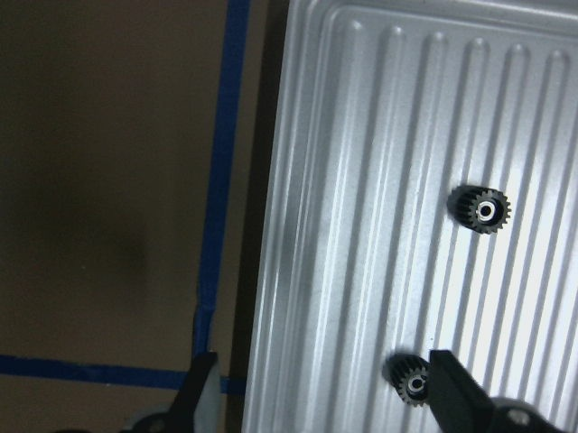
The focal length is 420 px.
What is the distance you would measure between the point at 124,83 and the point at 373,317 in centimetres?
16.2

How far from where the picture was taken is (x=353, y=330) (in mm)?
210

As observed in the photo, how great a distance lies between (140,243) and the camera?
7.89 inches

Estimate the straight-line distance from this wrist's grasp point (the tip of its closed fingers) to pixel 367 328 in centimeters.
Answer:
5.7

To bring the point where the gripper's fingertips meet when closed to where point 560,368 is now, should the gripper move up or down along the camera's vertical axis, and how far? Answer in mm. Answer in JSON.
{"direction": "down", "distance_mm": 23}

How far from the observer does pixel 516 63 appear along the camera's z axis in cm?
19.6

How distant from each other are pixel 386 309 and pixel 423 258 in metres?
0.032

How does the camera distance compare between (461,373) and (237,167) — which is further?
(237,167)

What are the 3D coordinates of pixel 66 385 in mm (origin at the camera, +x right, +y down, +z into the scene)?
(-112, 85, 209)

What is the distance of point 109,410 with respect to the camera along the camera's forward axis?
0.212 meters

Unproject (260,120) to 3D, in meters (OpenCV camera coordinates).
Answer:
(-0.014, -0.045, 0.195)

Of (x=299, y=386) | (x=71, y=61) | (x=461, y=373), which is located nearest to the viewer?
(x=461, y=373)

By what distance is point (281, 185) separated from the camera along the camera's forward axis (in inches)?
7.72

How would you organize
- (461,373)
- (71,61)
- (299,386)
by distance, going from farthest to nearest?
(299,386) → (71,61) → (461,373)

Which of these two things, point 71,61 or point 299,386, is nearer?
point 71,61

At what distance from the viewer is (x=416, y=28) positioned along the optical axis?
0.191 metres

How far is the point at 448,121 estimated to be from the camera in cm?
19.8

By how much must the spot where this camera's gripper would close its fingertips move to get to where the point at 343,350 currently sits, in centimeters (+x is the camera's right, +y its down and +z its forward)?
(1.5, 1.0, 5.2)

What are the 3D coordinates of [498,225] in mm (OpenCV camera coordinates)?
(96, 4, 195)

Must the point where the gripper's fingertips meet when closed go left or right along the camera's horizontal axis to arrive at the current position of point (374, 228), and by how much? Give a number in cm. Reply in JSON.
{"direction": "right", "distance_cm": 2.9}

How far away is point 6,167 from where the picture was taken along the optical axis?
0.632 feet

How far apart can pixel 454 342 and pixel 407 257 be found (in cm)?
5.2

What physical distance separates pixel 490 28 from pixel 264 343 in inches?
7.22

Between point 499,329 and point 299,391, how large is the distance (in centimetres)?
10.7

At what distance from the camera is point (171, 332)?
8.18 inches

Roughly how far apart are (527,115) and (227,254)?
15.9cm

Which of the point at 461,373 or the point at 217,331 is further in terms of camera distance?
the point at 217,331
